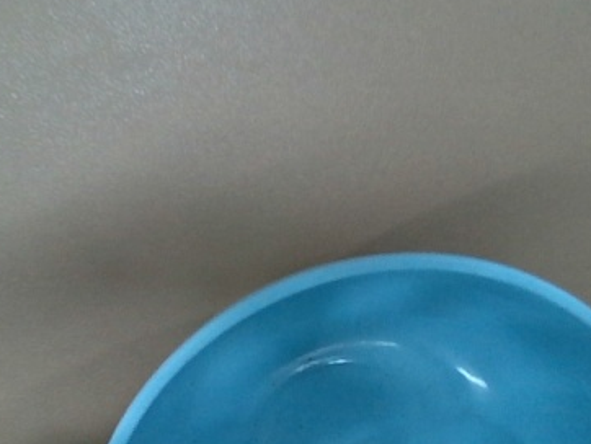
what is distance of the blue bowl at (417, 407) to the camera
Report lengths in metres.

0.178 metres.

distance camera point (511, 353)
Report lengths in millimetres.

163 millimetres.

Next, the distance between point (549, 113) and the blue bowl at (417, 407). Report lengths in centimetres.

8.9 centimetres.

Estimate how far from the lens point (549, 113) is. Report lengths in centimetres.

18.3 centimetres.

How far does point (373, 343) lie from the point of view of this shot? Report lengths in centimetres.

17.3 centimetres.

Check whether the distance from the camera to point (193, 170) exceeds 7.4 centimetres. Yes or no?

Yes.

